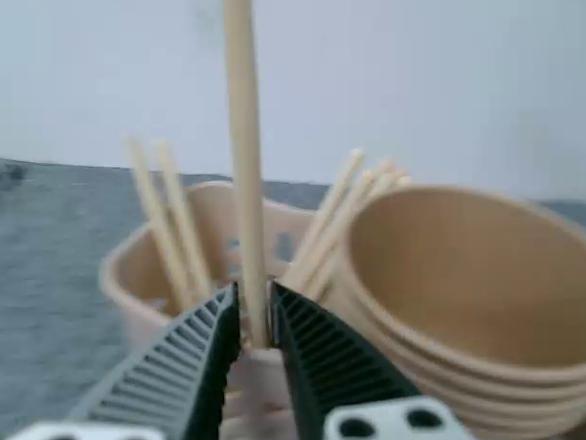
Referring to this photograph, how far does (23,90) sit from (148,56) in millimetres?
163

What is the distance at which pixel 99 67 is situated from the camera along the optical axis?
0.504 metres

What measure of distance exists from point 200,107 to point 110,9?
0.143 meters

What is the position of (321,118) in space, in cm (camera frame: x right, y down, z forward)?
(3.5, -12.4, 53.2)

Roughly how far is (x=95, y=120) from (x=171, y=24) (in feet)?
0.500

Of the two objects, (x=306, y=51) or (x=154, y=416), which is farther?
(x=306, y=51)

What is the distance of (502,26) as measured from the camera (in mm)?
450

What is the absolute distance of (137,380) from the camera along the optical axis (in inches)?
3.36

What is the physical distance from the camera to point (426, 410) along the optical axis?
77 mm

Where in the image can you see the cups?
(461, 275)

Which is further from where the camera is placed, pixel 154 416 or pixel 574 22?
pixel 574 22

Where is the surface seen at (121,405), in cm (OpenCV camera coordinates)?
(-3.1, 3.4, 7.9)

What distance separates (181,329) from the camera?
0.336 feet

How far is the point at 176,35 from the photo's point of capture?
0.491 m

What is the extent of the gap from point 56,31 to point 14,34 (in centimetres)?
4.9

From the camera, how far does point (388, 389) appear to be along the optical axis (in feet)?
0.283

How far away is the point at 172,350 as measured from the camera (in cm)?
9.4
